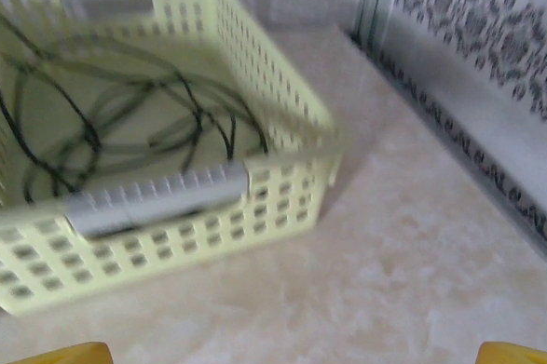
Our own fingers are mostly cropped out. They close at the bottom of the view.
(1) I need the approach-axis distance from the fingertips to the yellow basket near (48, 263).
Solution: 9.0 centimeters.
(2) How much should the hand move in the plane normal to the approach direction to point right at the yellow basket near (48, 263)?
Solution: Left 12.5 centimeters, then down 2.7 centimeters.
